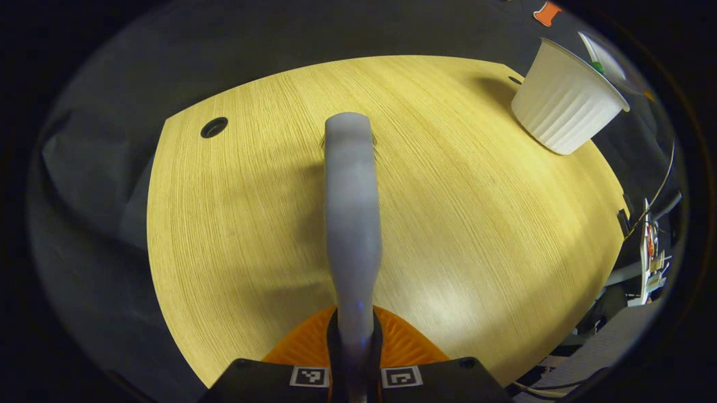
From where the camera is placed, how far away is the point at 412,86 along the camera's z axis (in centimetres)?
30.6

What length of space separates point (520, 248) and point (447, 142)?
0.168 m

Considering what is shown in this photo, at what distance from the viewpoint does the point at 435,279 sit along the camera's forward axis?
0.568 ft

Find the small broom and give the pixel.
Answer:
(352, 221)

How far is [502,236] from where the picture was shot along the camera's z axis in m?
0.193

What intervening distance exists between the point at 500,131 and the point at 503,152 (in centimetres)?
5.4

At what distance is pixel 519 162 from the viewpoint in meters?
0.245

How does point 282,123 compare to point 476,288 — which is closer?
point 476,288

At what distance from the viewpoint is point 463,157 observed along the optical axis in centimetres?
24.0

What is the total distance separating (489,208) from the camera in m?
0.208

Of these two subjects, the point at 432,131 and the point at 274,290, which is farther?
the point at 432,131

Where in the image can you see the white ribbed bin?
[564,109]

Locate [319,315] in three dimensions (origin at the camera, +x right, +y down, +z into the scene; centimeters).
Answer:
(-2.4, 7.8, 11.5)

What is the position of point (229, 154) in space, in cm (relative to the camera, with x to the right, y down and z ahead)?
(-15.7, -6.8, 23.2)

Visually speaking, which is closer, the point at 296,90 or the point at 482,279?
the point at 482,279

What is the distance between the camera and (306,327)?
0.331 ft

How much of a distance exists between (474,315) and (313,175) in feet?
0.733

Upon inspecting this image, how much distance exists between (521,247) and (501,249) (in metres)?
0.032

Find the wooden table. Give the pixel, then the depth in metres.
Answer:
(465, 236), 0.193 metres

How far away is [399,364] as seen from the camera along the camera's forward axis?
70 mm
